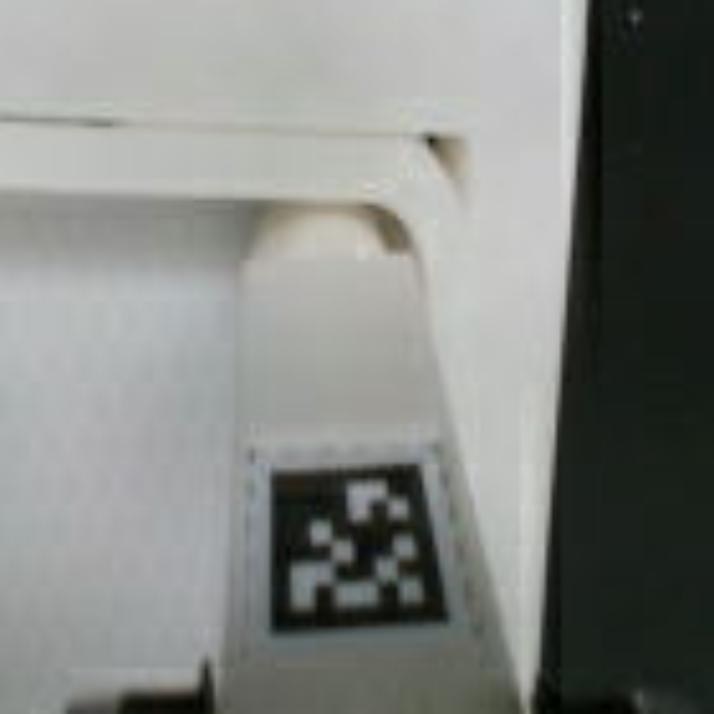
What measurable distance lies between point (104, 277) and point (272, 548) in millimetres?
99

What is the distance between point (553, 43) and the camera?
0.482 ft

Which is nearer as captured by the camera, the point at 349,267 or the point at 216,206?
the point at 349,267

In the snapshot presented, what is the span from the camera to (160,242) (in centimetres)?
16.9

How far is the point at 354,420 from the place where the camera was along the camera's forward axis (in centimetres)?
9.6

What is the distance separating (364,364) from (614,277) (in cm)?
10.3

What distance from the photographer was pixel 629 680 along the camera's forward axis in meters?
0.209

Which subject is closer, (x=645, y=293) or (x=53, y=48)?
(x=53, y=48)

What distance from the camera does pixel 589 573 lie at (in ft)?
0.661

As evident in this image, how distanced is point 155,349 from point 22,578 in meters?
0.043

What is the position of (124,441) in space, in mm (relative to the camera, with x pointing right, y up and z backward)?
(-51, -11, -177)

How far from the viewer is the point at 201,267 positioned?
0.172m

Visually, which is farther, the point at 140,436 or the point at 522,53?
the point at 140,436

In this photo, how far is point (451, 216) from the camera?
150 mm

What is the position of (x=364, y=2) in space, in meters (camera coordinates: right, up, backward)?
(0.001, 0.035, -0.141)

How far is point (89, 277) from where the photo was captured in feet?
0.553

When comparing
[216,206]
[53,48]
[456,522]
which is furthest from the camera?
[216,206]

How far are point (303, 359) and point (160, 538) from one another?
0.091 meters

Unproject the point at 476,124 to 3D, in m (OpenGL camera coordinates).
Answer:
(0.022, 0.024, -0.148)

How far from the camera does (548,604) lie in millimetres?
201

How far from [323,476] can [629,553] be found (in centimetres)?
13.3

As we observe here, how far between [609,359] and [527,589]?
0.139 ft

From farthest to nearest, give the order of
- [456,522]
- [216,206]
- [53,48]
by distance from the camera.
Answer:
[216,206]
[53,48]
[456,522]
